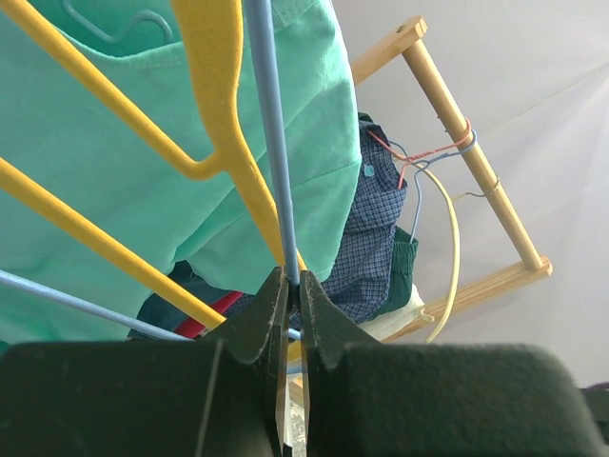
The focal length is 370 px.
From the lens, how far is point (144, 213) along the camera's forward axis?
263 millimetres

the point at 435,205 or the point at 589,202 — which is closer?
the point at 589,202

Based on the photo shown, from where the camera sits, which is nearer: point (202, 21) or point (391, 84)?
point (202, 21)

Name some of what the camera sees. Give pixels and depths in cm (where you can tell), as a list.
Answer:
- teal t-shirt (114,200): 25.8 cm
- thin blue hanger wire (269,144)
- yellow hanger (224,105)

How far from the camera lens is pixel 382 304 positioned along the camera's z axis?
525mm

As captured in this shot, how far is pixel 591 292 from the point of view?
2.437 feet

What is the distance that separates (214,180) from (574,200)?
0.854 m

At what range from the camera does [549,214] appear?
817 millimetres

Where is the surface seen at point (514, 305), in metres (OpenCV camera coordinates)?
(0.478, 0.161, 0.814)

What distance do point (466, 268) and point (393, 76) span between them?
18.80 inches

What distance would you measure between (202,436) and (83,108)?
23.6cm

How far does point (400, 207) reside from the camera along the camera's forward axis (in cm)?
54.3

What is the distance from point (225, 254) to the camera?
33.4cm

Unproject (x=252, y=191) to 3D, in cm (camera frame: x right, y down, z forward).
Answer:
(-1.9, -1.7, 15.9)

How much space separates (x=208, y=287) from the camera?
15.77 inches

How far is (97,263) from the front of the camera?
0.959 ft

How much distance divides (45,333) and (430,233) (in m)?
0.843

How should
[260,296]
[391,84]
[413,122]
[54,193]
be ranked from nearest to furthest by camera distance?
1. [260,296]
2. [54,193]
3. [391,84]
4. [413,122]
